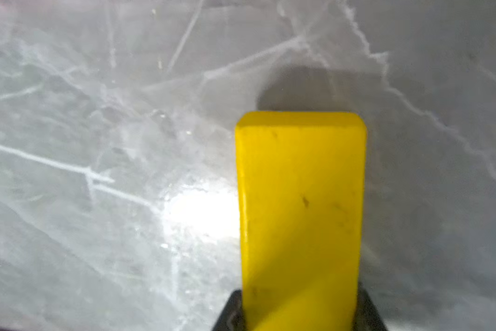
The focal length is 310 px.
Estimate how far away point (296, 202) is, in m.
0.07
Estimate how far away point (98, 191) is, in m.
0.10
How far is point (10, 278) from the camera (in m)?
0.12
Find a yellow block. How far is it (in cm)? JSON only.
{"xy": [302, 152], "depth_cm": 6.9}
